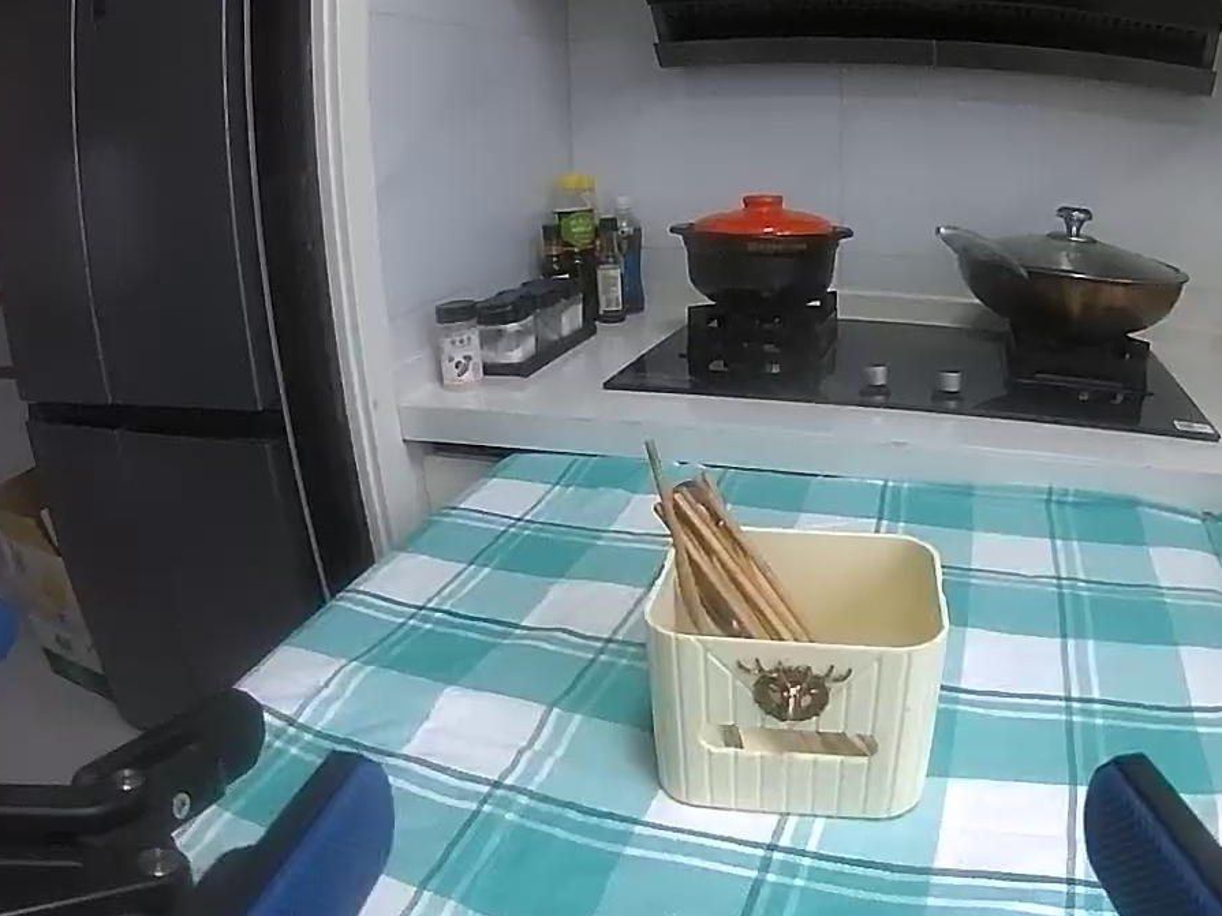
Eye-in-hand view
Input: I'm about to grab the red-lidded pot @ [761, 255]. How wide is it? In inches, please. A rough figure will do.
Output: 8 inches.
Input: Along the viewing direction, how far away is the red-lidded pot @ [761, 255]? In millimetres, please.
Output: 1045 millimetres.
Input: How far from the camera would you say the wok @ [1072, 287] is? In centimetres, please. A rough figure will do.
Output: 90 centimetres.
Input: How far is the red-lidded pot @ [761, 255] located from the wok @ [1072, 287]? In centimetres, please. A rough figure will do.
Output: 39 centimetres.
